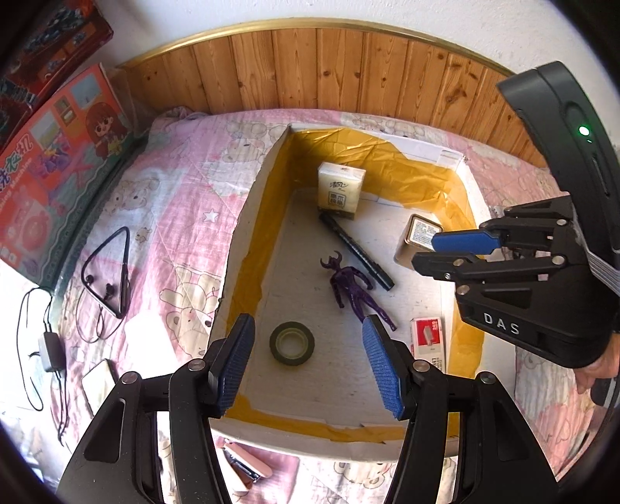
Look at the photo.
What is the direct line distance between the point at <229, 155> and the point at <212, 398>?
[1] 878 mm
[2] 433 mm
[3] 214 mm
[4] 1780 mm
2

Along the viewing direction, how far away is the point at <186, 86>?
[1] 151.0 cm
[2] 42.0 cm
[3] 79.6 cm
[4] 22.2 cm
2

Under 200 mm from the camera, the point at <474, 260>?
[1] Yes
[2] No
1

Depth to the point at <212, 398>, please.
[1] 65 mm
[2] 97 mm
1

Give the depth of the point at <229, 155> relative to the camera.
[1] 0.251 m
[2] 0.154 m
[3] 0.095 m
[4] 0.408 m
4

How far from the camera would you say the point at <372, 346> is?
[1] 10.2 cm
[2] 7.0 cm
1

